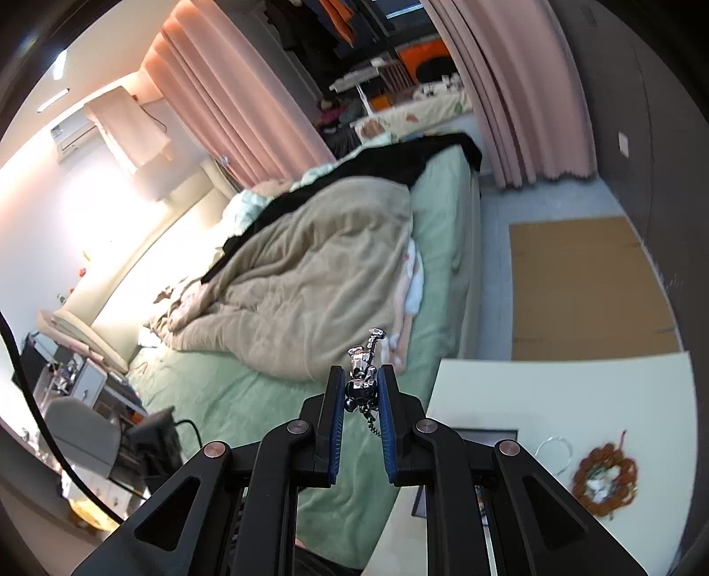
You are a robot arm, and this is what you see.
Pixel 376,83 lies at roughly 1678 mm from the camera.
The distance between the lens and pixel 502,135 is 1093 mm.
Depth-wise, of pixel 282,330 and pixel 344,118, the nearer is pixel 282,330.
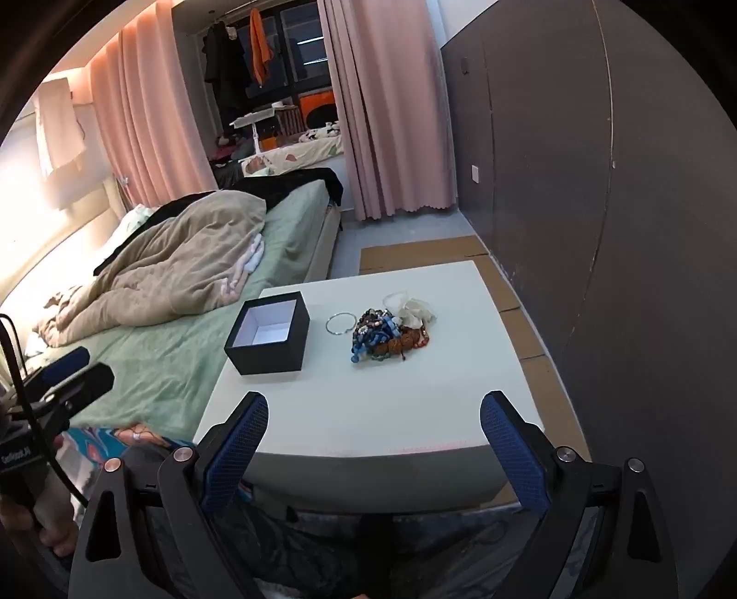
Pixel 285,204 lies at roughly 1138 mm from the camera.
The distance between the lens and pixel 420,339 is 397 mm.
Depth-wise, of pixel 249,372 and pixel 334,228, the nearer is pixel 249,372.
